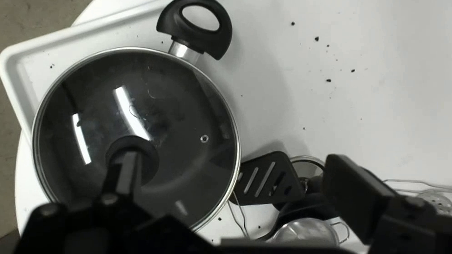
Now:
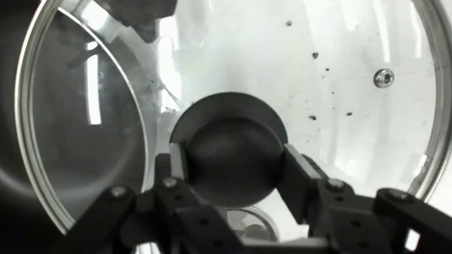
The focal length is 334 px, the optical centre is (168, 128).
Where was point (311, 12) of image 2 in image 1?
[306, 12]
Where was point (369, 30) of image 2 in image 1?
[348, 12]
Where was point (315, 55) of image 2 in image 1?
[316, 38]
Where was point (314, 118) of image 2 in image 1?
[329, 80]
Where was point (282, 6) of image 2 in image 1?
[285, 14]
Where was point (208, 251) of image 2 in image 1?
on the gripper
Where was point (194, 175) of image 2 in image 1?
moved
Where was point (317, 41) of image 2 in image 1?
[315, 29]
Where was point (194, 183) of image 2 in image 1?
moved
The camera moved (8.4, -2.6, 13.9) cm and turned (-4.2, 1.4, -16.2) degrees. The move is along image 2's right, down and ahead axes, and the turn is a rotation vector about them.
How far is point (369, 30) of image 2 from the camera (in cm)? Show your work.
In image 1: (348, 12)
Lens distortion: small
Corrected for the turn = (348, 12) rotated by (4.2, -1.4, 16.2) degrees = (370, 41)
Parallax in y = 41 − 30 = 11 px
Pixels from centre = 41 − 128 = -87 px
Depth = (focal length × move down − pixels from centre × move ahead) / parallax = (334 × (-2.6) − (-87) × 13.9) / 11 = (-868.4 − (-1209.3)) / 11 = 340.9 / 11 = 31.0 cm
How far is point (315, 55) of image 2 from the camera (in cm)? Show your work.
In image 1: (316, 38)
Lens distortion: small
Corrected for the turn = (316, 38) rotated by (4.2, -1.4, 16.2) degrees = (332, 57)
Parallax in x = 332 − 315 = 17 px
Pixels from centre = 332 − 168 = 164 px
Depth = (focal length × move right − pixels from centre × move ahead) / parallax = (334 × 8.4 − 164 × 13.9) / 17 = (2805.6 − 2279.6) / 17 = 526 / 17 = 30.9 cm
